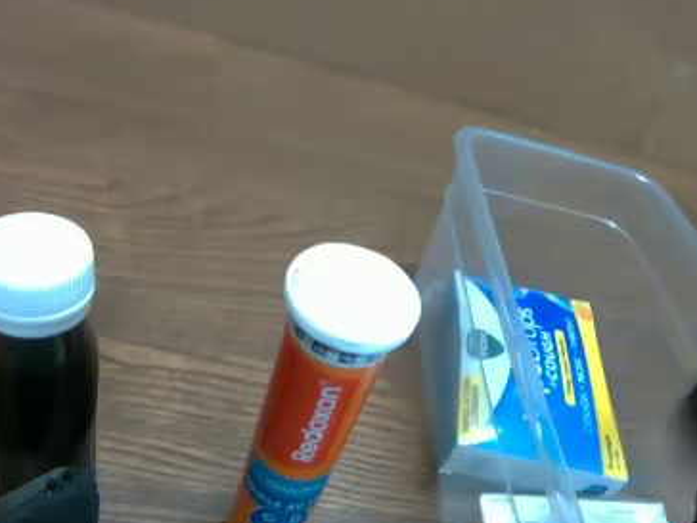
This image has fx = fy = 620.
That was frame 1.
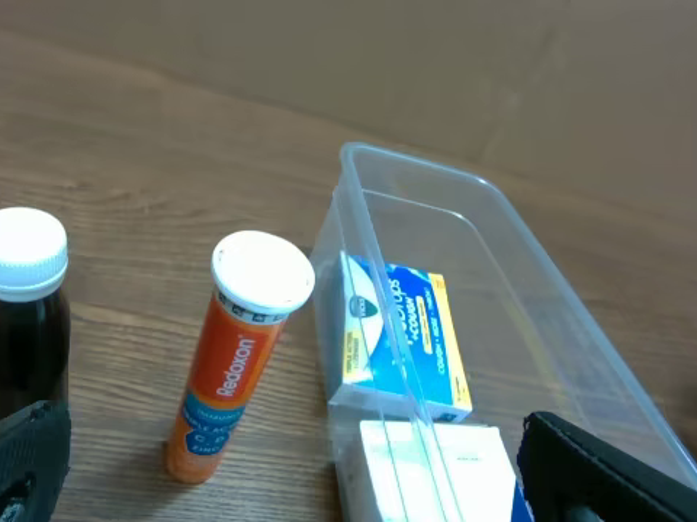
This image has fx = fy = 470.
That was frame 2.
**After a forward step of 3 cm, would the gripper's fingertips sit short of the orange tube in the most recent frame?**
yes

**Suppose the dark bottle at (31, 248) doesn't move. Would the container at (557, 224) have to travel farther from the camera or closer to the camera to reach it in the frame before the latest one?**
closer

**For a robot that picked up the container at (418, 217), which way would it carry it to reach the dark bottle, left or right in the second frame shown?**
left

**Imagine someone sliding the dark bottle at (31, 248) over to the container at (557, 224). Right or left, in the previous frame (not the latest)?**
right

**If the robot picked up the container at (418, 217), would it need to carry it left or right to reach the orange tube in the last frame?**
left

